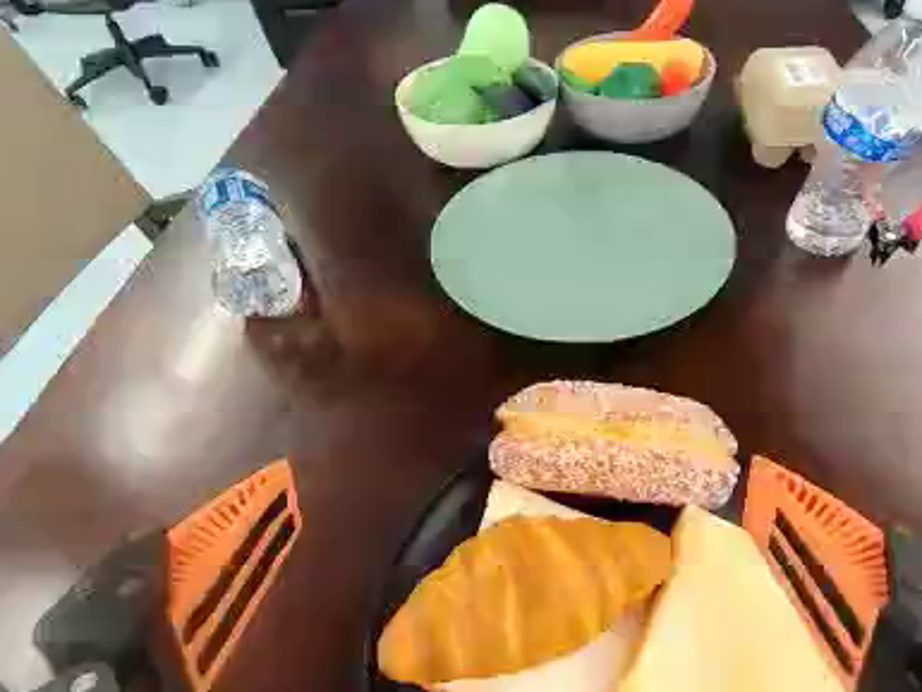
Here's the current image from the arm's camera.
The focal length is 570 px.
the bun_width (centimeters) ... 5.9
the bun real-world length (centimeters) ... 13.1
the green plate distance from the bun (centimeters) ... 23.8
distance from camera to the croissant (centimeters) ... 24.4
